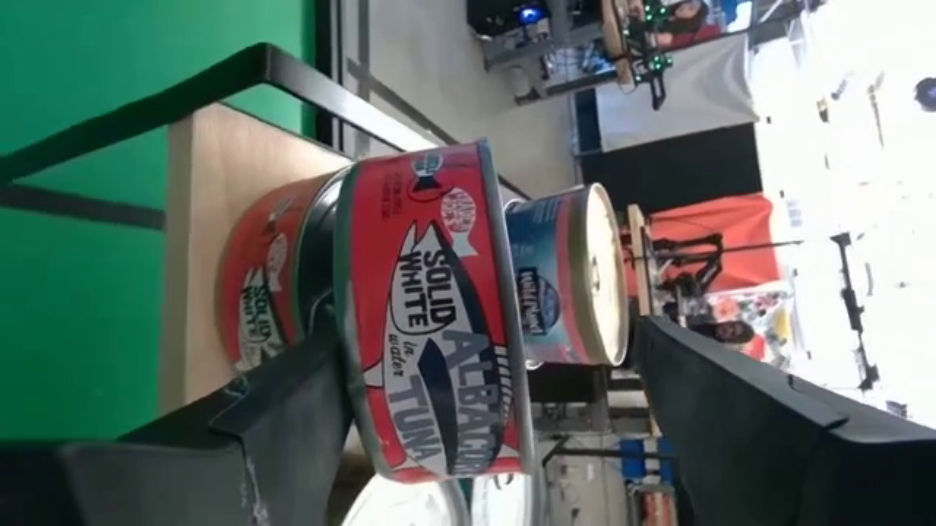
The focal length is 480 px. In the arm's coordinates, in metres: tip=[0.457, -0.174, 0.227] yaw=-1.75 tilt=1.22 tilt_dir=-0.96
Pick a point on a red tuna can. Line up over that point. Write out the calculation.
Red tuna can: at (424, 316)
Spot straight below the gripper: (28, 385)
Offset right in the image ~ -0.026 m, after correcting for the viewing angle (in raw pixels, the point is right of the landing spot)
Offset up in the image ~ 0.000 m
Image right, in the arm's axes = (cos(yaw), sin(yaw)) = (cos(-1.75), sin(-1.75)) = (-0.178, -0.984)
Image up, in the arm's axes = (-sin(yaw), cos(yaw)) = (0.984, -0.178)
Move = offset right * image right + offset up * image up = -0.026 * (-0.178, -0.984) + 0.000 * (0.984, -0.178) = (0.005, 0.026) m
Goal = tip + move = (0.457, -0.174) + (0.005, 0.026) = (0.462, -0.148) m
Distance to move = sqrt(0.005**2 + 0.026**2) = 0.026 m
Lined up before the move (within 0.02 m)? 0.026 >= 0.02, so no
